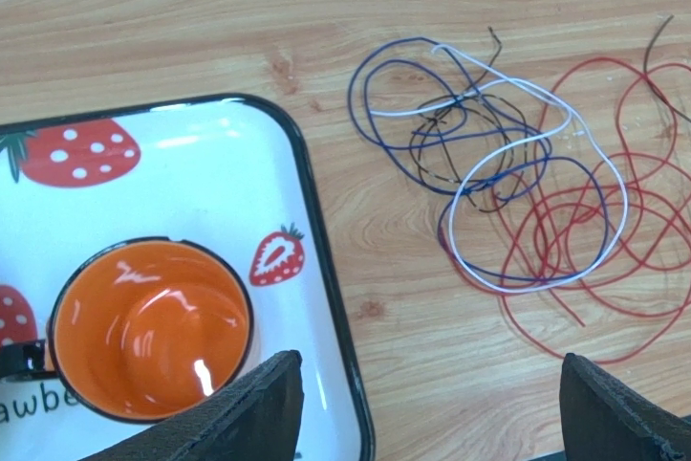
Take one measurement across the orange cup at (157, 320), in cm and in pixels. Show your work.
Actual size ≈ 8.7 cm
Opposite edges: (80, 398), (220, 258)
Size in the image = √((220 − 80)² + (398 − 258)²) = 198 px
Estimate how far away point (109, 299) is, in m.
0.301
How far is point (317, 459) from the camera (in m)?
0.367
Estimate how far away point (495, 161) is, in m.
0.431
